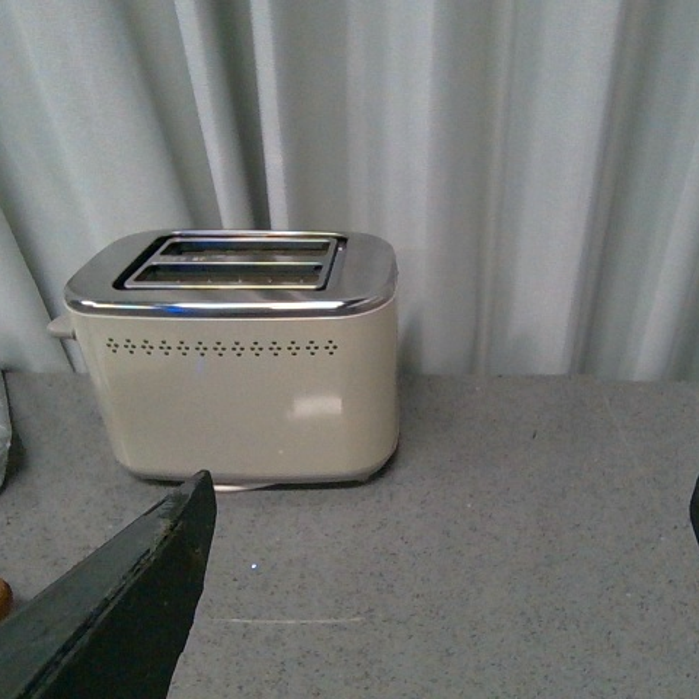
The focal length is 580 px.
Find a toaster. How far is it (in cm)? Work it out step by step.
Pixel: (241, 357)
Edge pixels: (85, 359), (396, 359)
Span in pixels = 396 − 85 = 311 px
True span ≈ 23.8 cm
Distance = focal length × true span / span in pixels = 580 × 23.8 / 311 = 44.4 cm
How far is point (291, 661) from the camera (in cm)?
37.0
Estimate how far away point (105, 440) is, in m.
0.566
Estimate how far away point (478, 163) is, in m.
0.586
